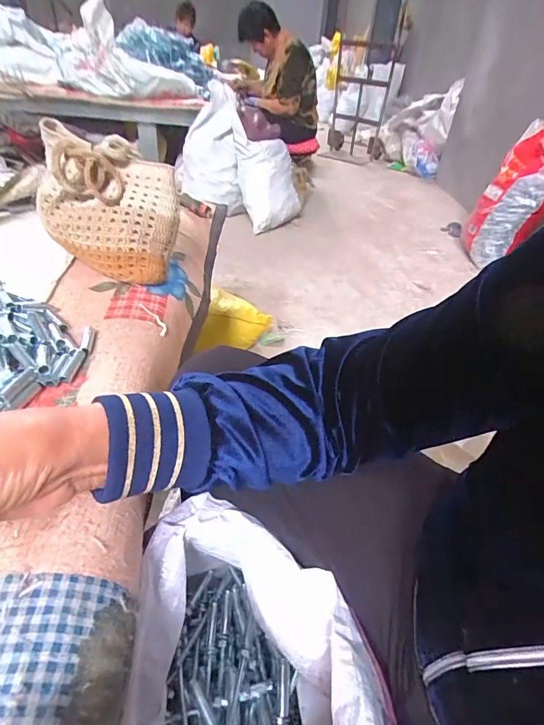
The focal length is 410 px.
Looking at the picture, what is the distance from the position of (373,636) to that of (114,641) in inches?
8.76

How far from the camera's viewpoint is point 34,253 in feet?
2.07

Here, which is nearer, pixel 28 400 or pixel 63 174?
pixel 28 400

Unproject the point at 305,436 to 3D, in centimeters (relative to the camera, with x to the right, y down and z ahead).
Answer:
(2.5, 5.5, 30.9)

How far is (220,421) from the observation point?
0.886ft

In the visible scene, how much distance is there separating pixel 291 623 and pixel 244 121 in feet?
7.29

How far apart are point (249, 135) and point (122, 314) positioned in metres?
1.92

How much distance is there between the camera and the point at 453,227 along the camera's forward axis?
94.12 inches

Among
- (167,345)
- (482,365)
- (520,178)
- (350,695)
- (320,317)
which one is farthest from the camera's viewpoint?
(520,178)

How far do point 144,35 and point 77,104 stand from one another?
645mm

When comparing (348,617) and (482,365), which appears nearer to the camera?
(482,365)

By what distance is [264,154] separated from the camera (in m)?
2.06

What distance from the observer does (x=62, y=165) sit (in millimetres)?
530

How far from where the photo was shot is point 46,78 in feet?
7.00

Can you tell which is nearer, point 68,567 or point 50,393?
point 68,567

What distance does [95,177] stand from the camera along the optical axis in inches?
21.24

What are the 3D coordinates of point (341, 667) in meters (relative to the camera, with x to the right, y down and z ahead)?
(0.055, 0.243, 0.327)

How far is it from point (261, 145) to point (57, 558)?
2.21 metres

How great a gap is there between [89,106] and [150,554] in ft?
7.64

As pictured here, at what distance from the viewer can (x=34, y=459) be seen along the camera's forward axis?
0.21m

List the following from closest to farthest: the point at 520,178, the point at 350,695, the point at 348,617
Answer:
1. the point at 350,695
2. the point at 348,617
3. the point at 520,178

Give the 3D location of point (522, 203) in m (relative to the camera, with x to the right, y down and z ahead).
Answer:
(1.177, -0.748, 1.926)

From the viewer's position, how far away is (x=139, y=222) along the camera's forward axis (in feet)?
1.80
